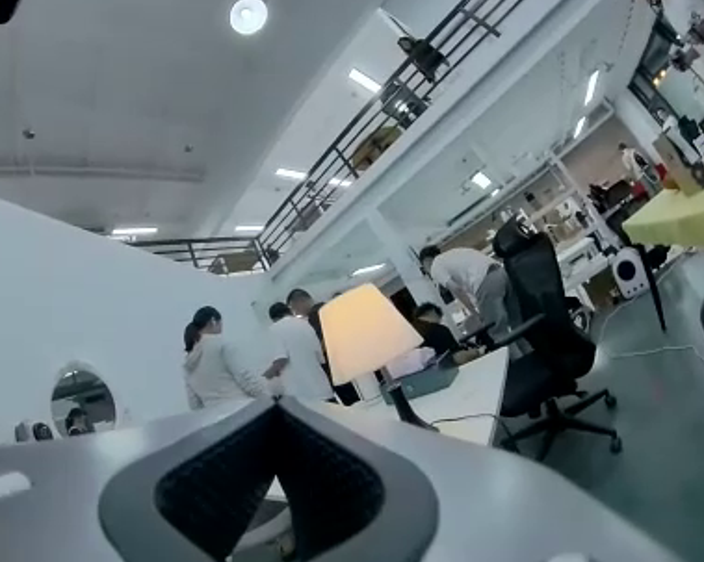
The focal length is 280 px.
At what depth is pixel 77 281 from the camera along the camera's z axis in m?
1.564

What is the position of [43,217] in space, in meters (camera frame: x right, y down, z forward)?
(-2.574, -0.510, 1.461)

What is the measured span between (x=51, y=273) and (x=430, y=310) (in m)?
3.119

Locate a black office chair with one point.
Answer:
[543, 329]

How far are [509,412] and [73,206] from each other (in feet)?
25.318

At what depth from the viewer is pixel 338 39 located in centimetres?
355.7

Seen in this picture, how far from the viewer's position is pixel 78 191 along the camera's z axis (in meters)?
4.010

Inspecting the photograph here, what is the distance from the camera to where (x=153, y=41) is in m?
2.716

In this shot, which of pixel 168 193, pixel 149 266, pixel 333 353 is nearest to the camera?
pixel 333 353

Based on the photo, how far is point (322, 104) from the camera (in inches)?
208.84

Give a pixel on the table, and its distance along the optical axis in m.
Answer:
(487,375), 0.768 m

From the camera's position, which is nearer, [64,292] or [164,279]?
[64,292]

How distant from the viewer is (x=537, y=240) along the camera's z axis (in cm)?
127.5

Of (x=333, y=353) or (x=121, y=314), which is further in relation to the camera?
(x=121, y=314)

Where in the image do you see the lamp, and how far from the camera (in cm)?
(365, 332), 55.7 cm

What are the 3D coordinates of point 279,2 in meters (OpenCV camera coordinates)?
(-0.888, -4.408, 3.172)

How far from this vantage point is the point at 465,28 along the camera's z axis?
109.82 inches

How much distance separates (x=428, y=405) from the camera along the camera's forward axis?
0.788 meters

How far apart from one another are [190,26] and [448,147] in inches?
165.57

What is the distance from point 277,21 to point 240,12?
4.805 ft
